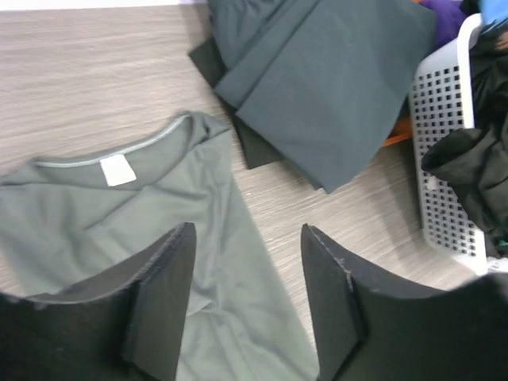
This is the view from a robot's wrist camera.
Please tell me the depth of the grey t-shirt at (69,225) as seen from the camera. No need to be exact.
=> around 312 millimeters
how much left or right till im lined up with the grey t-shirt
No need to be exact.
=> 183 millimeters to the left
